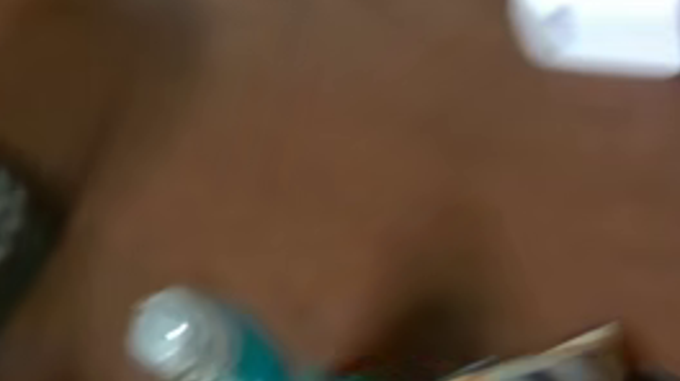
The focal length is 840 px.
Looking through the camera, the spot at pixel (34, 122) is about 76.9cm away.
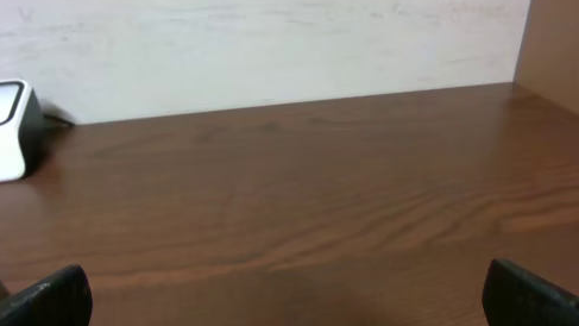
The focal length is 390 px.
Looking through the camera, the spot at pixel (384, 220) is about 37.5cm away.
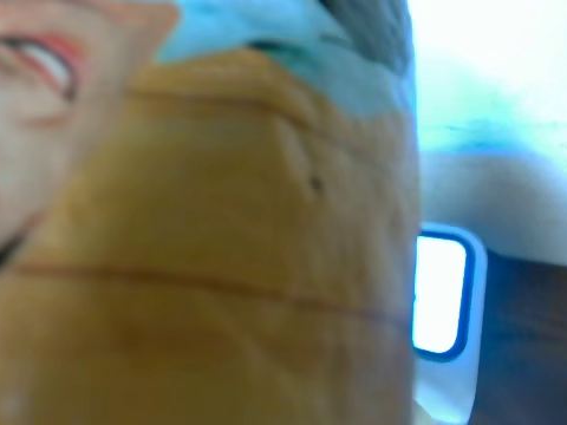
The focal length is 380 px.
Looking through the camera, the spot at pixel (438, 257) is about 26.3cm away.
